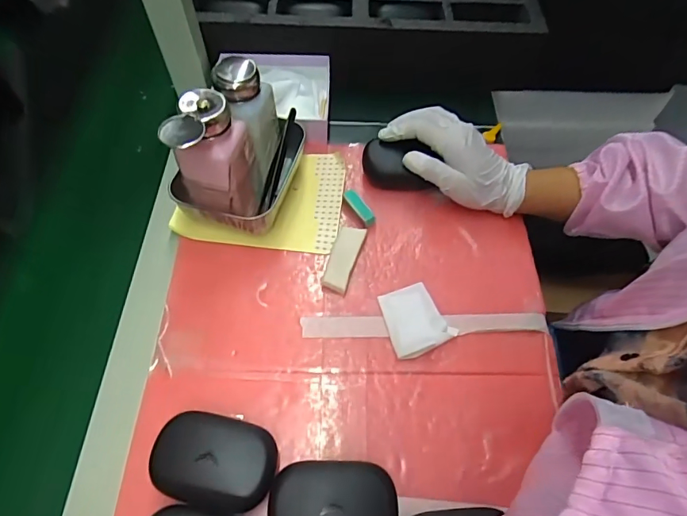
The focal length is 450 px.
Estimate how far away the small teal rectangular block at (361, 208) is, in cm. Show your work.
Endpoints: (346, 190), (373, 224)
True size ≈ 4.3 cm
Size in the image = √((373 - 346)² + (224 - 190)²) = 43 px
Distance = focal length · true size / size in the image = 450 · 4.3 / 43 = 45.0 cm
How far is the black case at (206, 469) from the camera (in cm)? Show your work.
Endpoints: (148, 463), (278, 463)
True size ≈ 9.3 cm
Size in the image = 278 - 148 = 130 px
Distance = focal length · true size / size in the image = 450 · 9.3 / 130 = 32.2 cm
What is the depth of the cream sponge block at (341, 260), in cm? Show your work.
Endpoints: (355, 227), (331, 290)
True size ≈ 6.4 cm
Size in the image = √((355 - 331)² + (290 - 227)²) = 67 px
Distance = focal length · true size / size in the image = 450 · 6.4 / 67 = 43.0 cm
